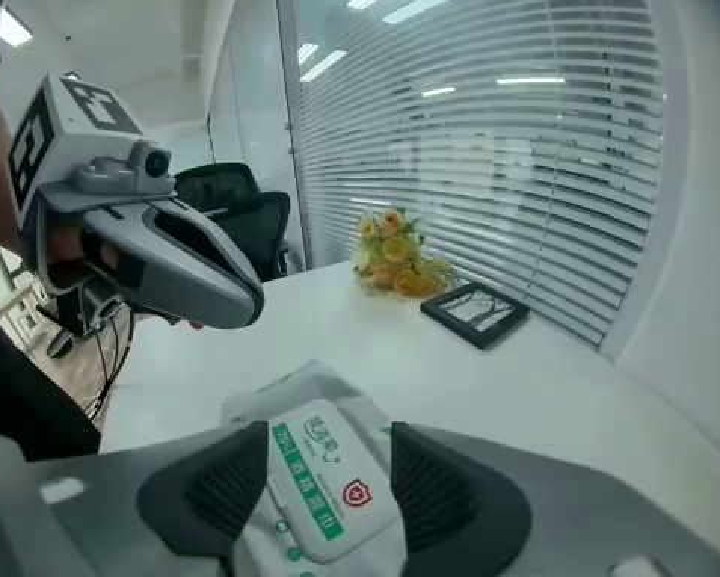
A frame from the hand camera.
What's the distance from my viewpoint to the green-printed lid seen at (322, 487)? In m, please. About 0.109 m from the camera.
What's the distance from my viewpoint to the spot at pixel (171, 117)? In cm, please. Roughly 293.7 cm from the viewpoint.
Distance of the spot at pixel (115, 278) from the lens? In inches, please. Looks like 2.9 in.
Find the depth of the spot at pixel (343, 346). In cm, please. About 29.5 cm from the camera.
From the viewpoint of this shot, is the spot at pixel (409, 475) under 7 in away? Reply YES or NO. YES
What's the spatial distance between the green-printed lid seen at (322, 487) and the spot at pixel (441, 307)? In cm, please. That's roughly 31.3 cm.
